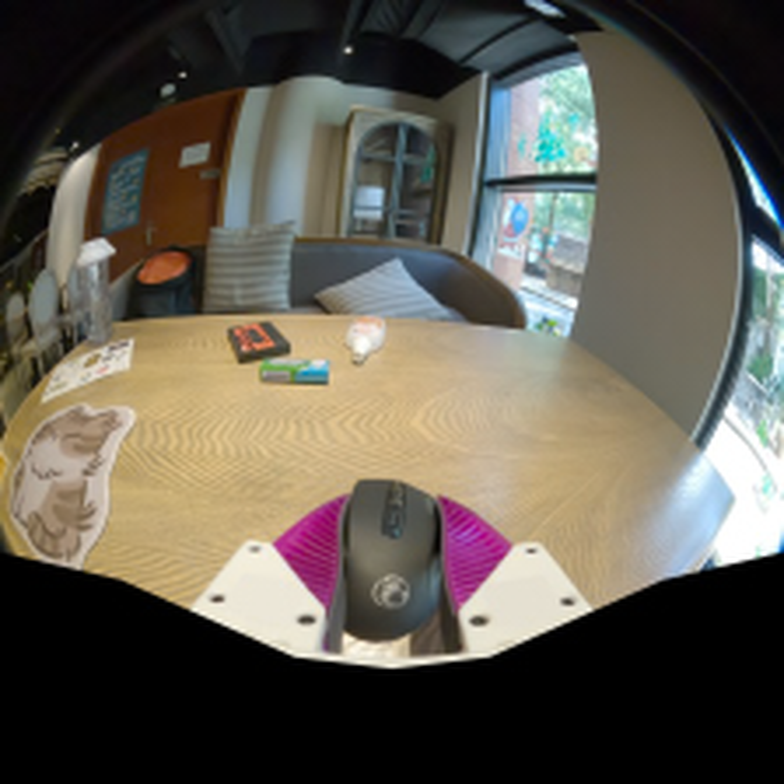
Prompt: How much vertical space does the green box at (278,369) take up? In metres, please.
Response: The green box at (278,369) stands 0.019 m high.

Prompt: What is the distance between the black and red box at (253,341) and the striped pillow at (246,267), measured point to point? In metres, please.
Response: The distance separating the black and red box at (253,341) and the striped pillow at (246,267) is roughly 0.998 m.

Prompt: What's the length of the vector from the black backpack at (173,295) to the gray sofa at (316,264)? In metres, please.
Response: A straight line from the black backpack at (173,295) to the gray sofa at (316,264) would be 0.686 m long.

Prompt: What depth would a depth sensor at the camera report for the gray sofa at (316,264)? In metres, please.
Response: The z-distance from the camera to the gray sofa at (316,264) is 1.327 m.

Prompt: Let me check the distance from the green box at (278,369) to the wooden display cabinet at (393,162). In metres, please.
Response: The 3D distance between the green box at (278,369) and the wooden display cabinet at (393,162) comes to 2.380 m.

